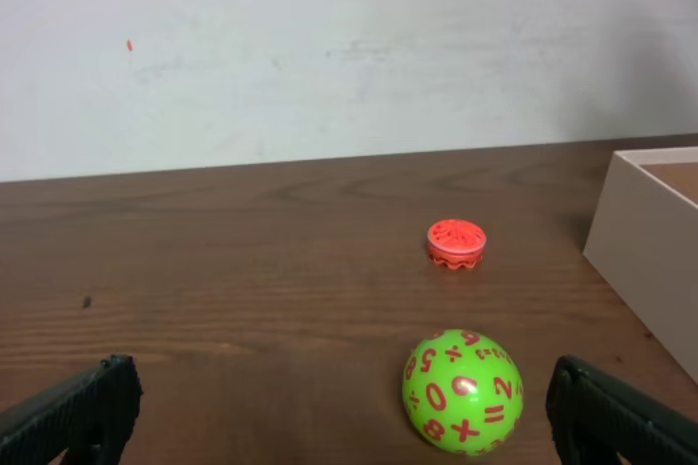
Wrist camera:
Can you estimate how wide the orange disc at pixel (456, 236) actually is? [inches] Maybe 1.9in.
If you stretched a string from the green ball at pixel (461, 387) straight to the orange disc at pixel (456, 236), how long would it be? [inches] That's roughly 7.7in.
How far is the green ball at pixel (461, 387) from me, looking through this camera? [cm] 21.4cm, roughly.
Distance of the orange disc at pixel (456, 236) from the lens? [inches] Its depth is about 15.4in.
